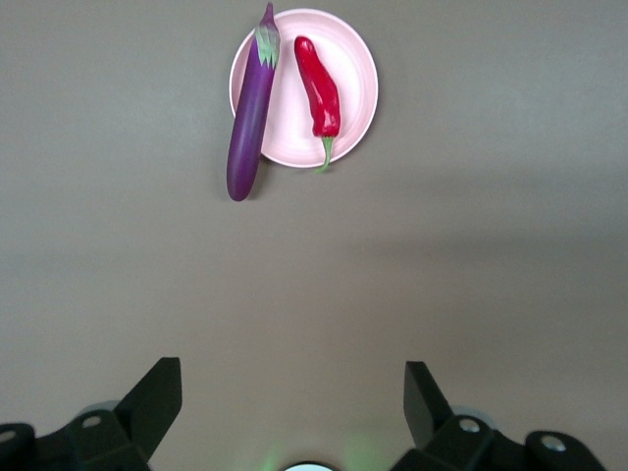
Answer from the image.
Estimate the left/right move needed to align the gripper with the eggplant @ <249, 118>. In inches, please. Answer in JSON. Count right as positive. Answer: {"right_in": -2.9}
Give the depth of the chili @ <318, 83> relative to the camera. In inches, please. Answer in JSON. Answer: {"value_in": 19.2}
What three-part shift, in the hand's frame, reaches the pink plate @ <354, 97> in inches? Answer in JSON. Use signs: + is right and down and forward. Answer: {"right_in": 2.4, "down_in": -8.9, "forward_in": 14.9}
Distance the end effector must still advance to come level with the eggplant @ <249, 118> in inches? Answer in JSON. Answer: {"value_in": 12.9}
Is the chili @ <318, 83> to the gripper's left or to its right? Answer in JSON. Answer: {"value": "right"}
